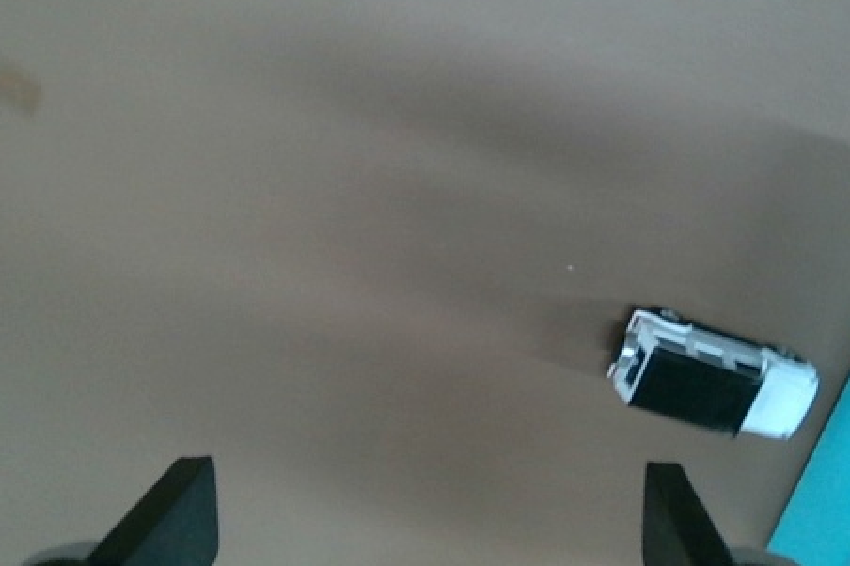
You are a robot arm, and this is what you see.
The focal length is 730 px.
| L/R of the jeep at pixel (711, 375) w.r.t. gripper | right |
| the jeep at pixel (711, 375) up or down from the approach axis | down |
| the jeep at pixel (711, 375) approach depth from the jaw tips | 0.252 metres |
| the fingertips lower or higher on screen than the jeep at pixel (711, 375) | lower |
